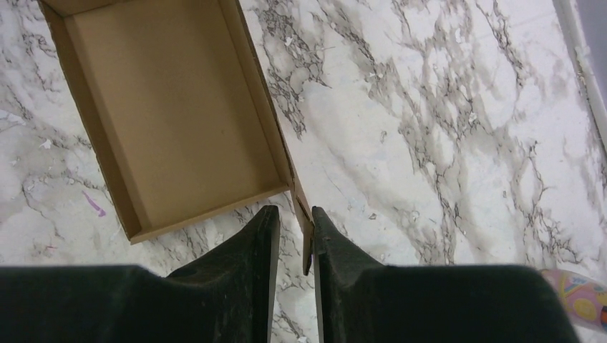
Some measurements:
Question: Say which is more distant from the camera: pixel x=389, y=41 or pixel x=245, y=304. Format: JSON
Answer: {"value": "pixel x=389, y=41"}

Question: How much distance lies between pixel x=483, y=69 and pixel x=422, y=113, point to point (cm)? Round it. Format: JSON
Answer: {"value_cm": 9}

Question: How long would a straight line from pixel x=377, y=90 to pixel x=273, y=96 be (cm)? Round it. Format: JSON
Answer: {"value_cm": 10}

